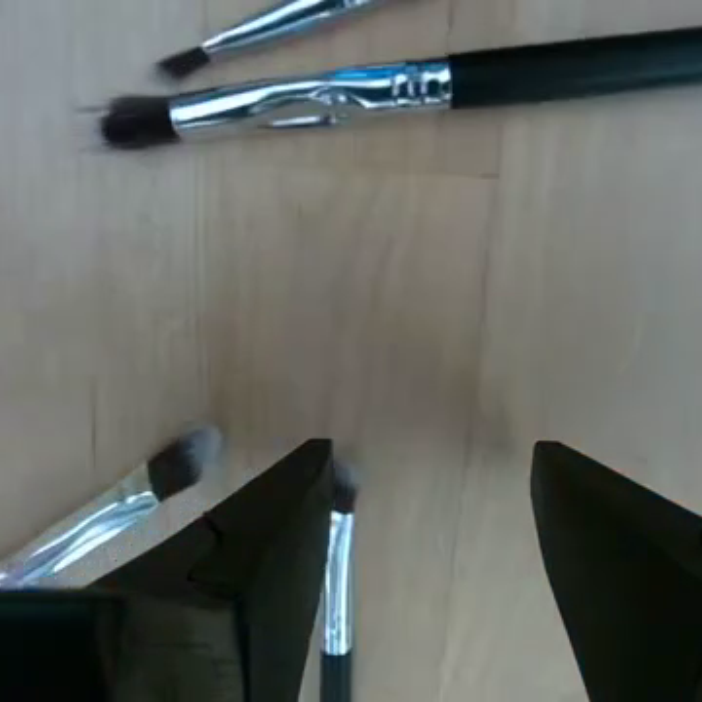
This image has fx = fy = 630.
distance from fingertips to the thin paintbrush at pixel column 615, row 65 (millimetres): 70
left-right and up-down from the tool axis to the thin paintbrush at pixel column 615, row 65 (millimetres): right by 26, up by 64
